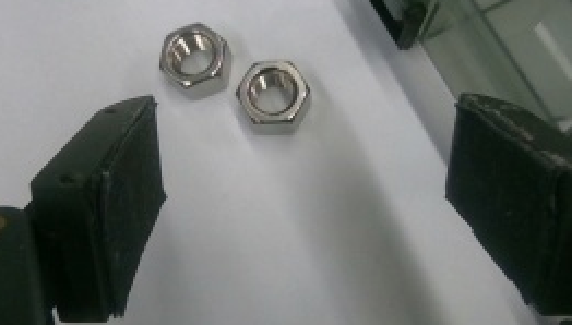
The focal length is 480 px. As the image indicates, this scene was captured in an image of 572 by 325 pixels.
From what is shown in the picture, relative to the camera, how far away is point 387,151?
15.0 centimetres

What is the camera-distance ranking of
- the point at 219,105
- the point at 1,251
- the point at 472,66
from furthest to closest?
1. the point at 219,105
2. the point at 472,66
3. the point at 1,251

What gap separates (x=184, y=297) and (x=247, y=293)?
1.9 centimetres

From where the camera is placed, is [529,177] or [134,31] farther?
[134,31]

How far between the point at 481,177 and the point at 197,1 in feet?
0.390

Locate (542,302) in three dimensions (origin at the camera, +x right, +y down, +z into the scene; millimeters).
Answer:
(42, 23, 81)

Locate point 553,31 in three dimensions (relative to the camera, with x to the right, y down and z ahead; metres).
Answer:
(0.088, -0.043, 0.156)

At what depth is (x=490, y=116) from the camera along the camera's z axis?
9.0cm

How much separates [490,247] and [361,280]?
0.056m

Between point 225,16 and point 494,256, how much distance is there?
11.8 cm

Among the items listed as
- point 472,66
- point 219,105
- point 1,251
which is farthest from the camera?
point 219,105

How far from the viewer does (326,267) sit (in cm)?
14.3

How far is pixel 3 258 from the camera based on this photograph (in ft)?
0.209

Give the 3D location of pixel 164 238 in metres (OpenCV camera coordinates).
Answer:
(-0.038, 0.024, 0.148)

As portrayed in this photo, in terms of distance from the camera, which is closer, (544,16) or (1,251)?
(1,251)

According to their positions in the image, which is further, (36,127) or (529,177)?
(36,127)

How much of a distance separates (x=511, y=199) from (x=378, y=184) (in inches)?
2.55

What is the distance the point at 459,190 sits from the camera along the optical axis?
3.95 inches

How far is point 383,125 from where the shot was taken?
152 millimetres

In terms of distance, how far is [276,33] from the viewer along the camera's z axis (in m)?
0.162

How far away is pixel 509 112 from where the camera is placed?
0.092 m

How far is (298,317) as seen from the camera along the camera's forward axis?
0.461 feet

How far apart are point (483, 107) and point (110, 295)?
0.077 meters
